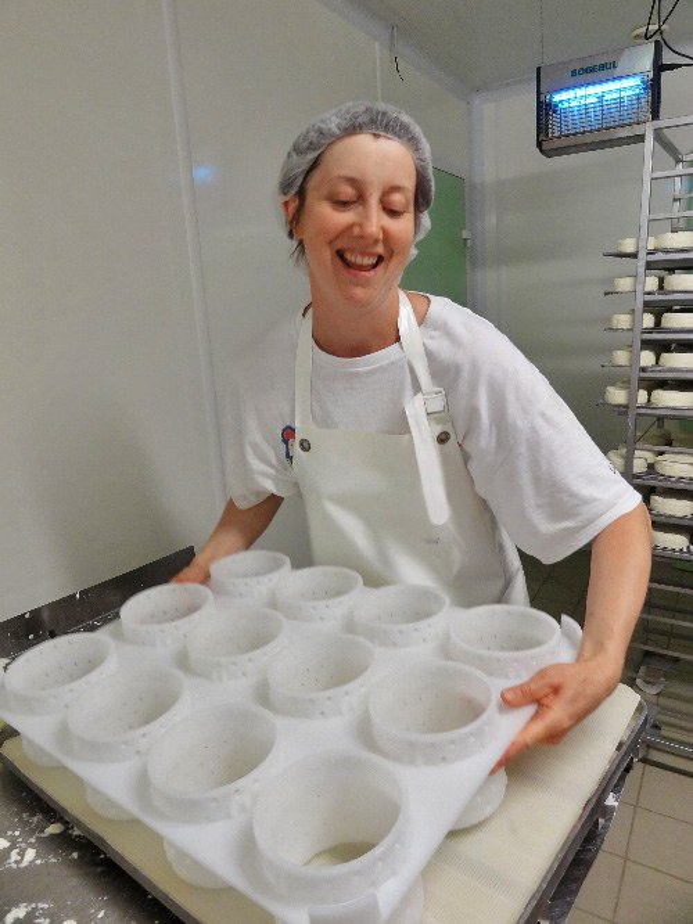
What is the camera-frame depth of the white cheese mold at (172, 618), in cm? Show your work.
Opposite edges: (121, 628), (213, 601)
True size across the line of sight ≈ 16.6 cm
Size in pixels = √((213 - 121)² + (628 - 601)²) = 96 px
Focal length ≈ 600 px
Distance = focal length × true size / size in pixels = 600 × 16.6 / 96 = 103.8 cm
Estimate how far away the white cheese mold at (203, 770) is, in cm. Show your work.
Opposite edges: (148, 756), (271, 756)
True size across the line of sight ≈ 14.9 cm
Size in pixels = 271 - 148 = 123 px
Distance = focal length × true size / size in pixels = 600 × 14.9 / 123 = 72.7 cm
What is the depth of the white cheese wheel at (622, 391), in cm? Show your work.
Opposite edges: (604, 393), (647, 393)
True size across the line of sight ≈ 17.3 cm
Size in pixels = 647 - 604 = 43 px
Distance = focal length × true size / size in pixels = 600 × 17.3 / 43 = 241.4 cm
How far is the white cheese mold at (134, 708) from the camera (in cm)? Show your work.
Opposite edges: (72, 750), (181, 677)
True size across the line of sight ≈ 17.5 cm
Size in pixels = √((181 - 72)² + (750 - 677)²) = 131 px
Distance = focal length × true size / size in pixels = 600 × 17.5 / 131 = 80.2 cm
